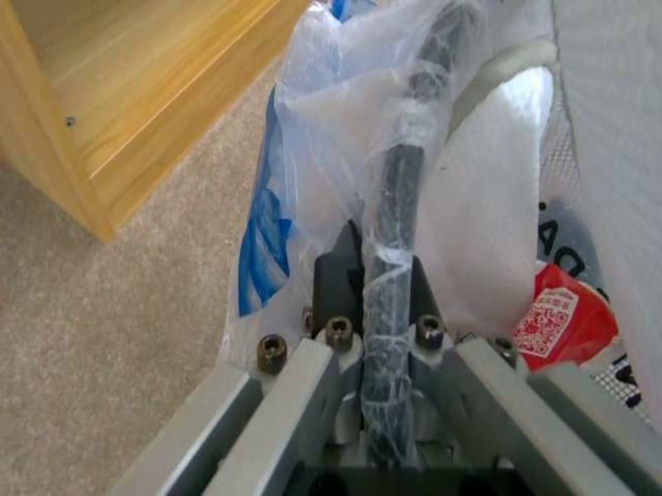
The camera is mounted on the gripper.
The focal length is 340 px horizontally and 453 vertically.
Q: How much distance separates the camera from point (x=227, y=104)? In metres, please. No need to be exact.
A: Roughly 0.54 m.
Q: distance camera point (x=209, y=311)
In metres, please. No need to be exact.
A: Roughly 0.42 m.
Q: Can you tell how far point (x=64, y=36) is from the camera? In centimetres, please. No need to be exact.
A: Roughly 43 cm.
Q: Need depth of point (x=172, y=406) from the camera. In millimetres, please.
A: Roughly 369 mm.
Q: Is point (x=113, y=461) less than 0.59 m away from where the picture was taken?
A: Yes.
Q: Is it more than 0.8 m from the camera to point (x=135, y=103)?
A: No.
